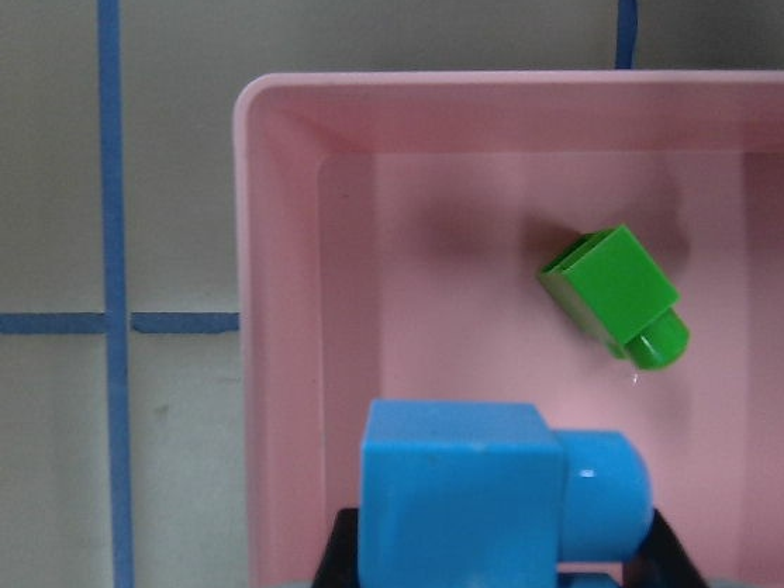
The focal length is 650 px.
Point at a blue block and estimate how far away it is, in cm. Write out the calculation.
Position in the image: (465, 480)
Endpoints: (360, 517), (560, 523)
Size in the image = sqrt((560 - 360)**2 + (523 - 517)**2) = 200 px
True size ~ 3.7 cm
Distance from the camera = focal length * true size / size in the image = 650 * 3.7 / 200 = 12.0 cm
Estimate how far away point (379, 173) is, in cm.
31.5
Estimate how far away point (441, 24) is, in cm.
31.5
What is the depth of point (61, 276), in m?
0.32
